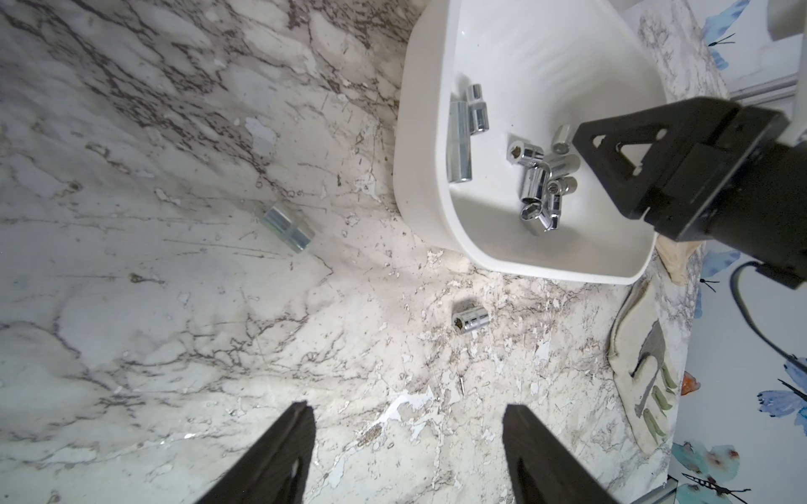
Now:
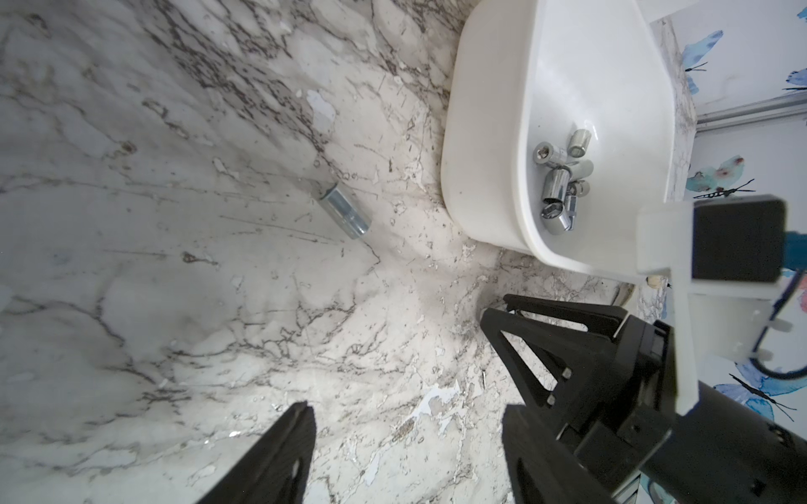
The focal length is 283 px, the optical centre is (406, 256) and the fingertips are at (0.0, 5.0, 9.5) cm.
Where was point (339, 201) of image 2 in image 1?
[277, 219]
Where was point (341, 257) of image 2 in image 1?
[291, 270]
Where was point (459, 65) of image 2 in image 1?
[405, 75]
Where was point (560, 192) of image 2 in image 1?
[539, 191]
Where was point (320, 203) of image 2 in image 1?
[262, 222]
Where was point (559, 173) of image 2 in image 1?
[537, 171]
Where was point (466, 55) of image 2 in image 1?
[409, 65]
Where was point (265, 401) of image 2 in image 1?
[218, 406]
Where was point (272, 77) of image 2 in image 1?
[209, 110]
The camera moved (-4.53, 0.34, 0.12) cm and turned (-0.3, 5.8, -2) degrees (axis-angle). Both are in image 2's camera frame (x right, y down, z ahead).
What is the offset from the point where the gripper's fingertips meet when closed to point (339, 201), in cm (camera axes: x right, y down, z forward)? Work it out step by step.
Same point in image 1: (277, 219)
Lens distortion: small
With the camera's turn undone = (277, 219) rotated by (0.3, -5.8, 2) degrees = (242, 210)
Parallax in x = 242 − 339 = -97 px
Pixels from centre = 242 − 406 = -164 px
Depth = (focal length × move right − pixels from centre × move ahead) ÷ parallax = (283 × (-4.53) − (-164) × 0.12) ÷ (-97) = (-1281.99 − (-19.68)) ÷ (-97) = -1262.31 ÷ (-97) = 13.0 cm
Right of the camera = (x − centre x) × depth ÷ focal length = (339 − 406) × 13.0 ÷ 283 = -3.1 cm
Down from the camera = (y − centre y) × depth ÷ focal length = (201 − 256) × 13.0 ÷ 283 = -2.5 cm
Offset = (right, down, depth) − fingertips = (-3.1, -2.5, 13.0) − (0.0, 5.0, 9.5) = (-3.1, -7.5, 3.5) cm
Would the fingertips close on that exact spot? no
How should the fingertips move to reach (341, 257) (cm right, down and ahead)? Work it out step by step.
Same point in image 1: (291, 270)
Lens distortion: small
With the camera's turn undone = (291, 270) rotated by (0.3, -5.8, 2) degrees = (256, 264)
Parallax in x = 256 − 341 = -85 px
Pixels from centre = 256 − 406 = -150 px
Depth = (focal length × move right − pixels from centre × move ahead) ÷ parallax = (283 × (-4.53) − (-150) × 0.12) ÷ (-85) = (-1281.99 − (-18)) ÷ (-85) = -1263.99 ÷ (-85) = 14.9 cm
Right of the camera = (x − centre x) × depth ÷ focal length = (341 − 406) × 14.9 ÷ 283 = -3.4 cm
Down from the camera = (y − centre y) × depth ÷ focal length = (257 − 256) × 14.9 ÷ 283 = 0.1 cm
Offset = (right, down, depth) − fingertips = (-3.4, 0.1, 14.9) − (0.0, 5.0, 9.5) = (-3.4, -4.9, 5.4) cm
Would the fingertips close on that exact spot? no
